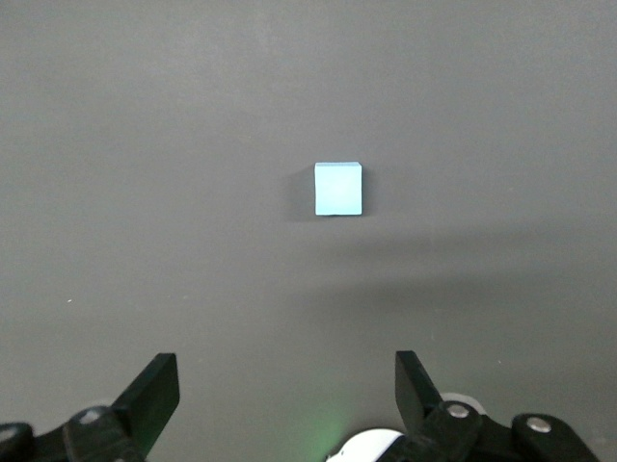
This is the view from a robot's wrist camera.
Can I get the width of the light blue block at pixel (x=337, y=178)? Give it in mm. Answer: 56 mm
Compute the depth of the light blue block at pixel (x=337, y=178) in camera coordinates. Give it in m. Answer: 0.462 m
